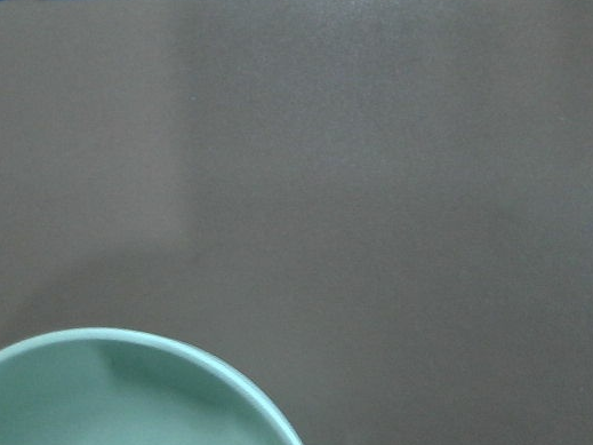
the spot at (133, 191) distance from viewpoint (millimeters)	206
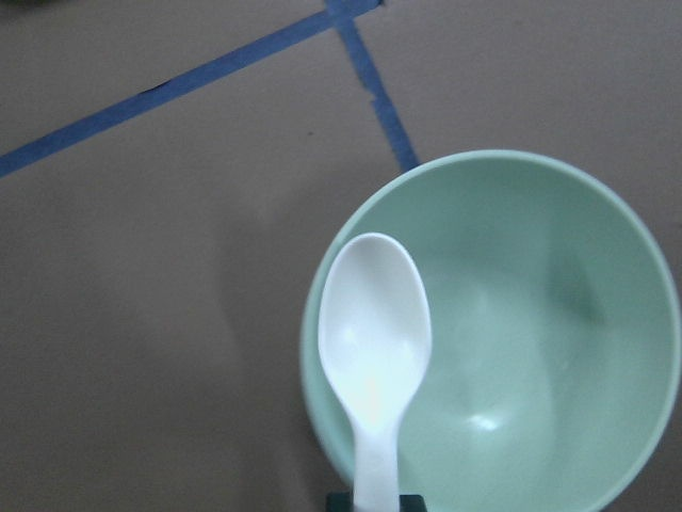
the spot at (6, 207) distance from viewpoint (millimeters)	232
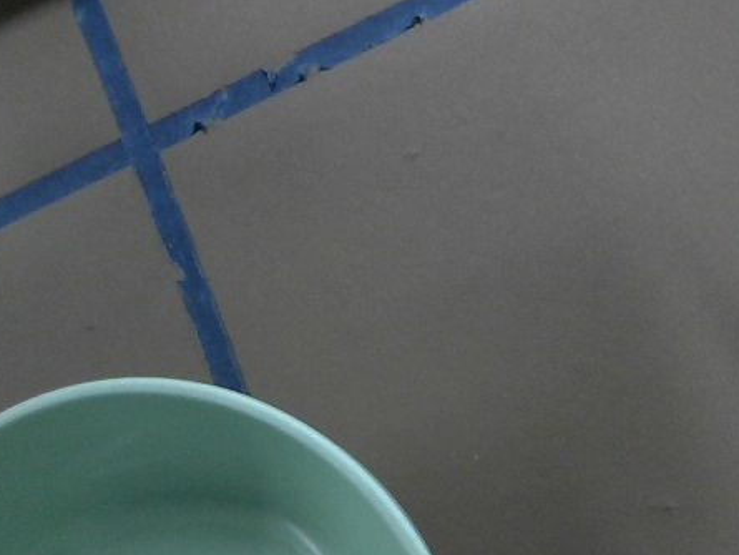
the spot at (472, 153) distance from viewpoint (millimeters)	229
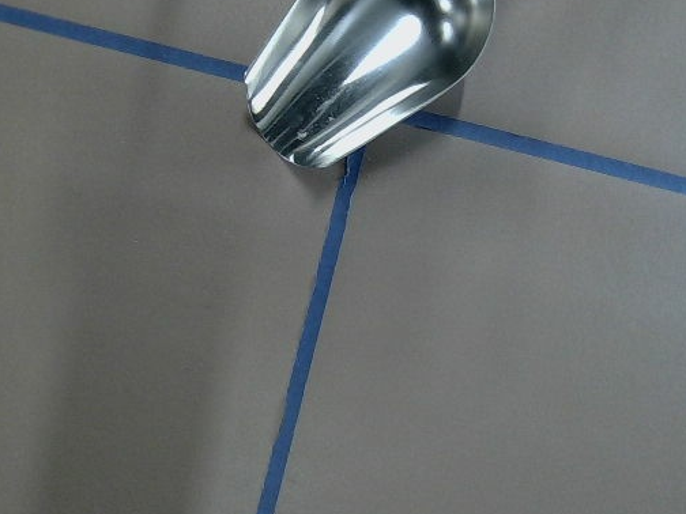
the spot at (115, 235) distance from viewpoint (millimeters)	365
